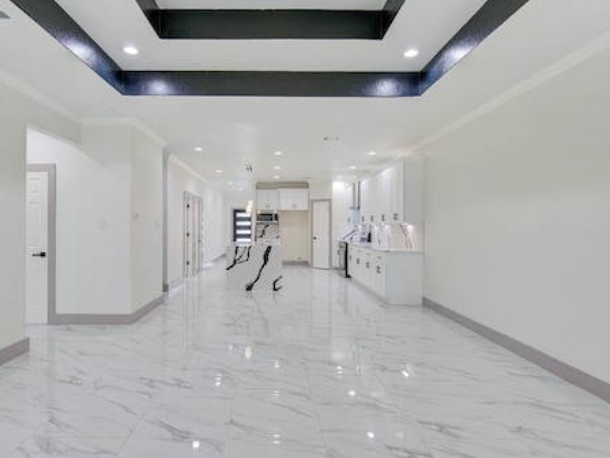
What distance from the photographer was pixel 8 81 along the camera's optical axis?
9.75ft

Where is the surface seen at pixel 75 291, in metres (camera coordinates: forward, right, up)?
(4.32, -2.94, -0.79)

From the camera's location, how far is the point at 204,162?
7.49m

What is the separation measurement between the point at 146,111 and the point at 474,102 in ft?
12.1

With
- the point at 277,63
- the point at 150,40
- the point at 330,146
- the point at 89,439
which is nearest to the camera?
the point at 89,439

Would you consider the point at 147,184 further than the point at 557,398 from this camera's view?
Yes

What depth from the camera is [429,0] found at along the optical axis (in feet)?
8.17

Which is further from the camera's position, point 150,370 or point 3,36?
point 150,370

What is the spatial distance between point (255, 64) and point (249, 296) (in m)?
4.22

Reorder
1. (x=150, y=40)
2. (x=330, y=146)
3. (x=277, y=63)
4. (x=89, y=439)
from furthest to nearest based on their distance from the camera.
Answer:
(x=330, y=146), (x=277, y=63), (x=150, y=40), (x=89, y=439)

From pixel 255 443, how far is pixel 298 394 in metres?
0.68

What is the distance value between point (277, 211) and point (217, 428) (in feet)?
28.8

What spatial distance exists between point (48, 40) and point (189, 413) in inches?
112

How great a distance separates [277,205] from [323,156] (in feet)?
13.3

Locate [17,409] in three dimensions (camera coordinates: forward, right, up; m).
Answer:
(2.33, -2.01, -1.25)

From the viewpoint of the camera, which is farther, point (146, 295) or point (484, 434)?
point (146, 295)

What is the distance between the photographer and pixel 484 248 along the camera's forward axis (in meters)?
4.38

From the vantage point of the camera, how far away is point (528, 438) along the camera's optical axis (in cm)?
236

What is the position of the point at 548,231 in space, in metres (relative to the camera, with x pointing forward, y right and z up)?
(3.41, 2.09, -0.01)

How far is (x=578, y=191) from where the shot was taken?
3097mm

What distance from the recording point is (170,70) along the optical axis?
11.4ft

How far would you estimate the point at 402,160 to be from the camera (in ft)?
20.0

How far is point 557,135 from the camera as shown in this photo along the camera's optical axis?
326 centimetres
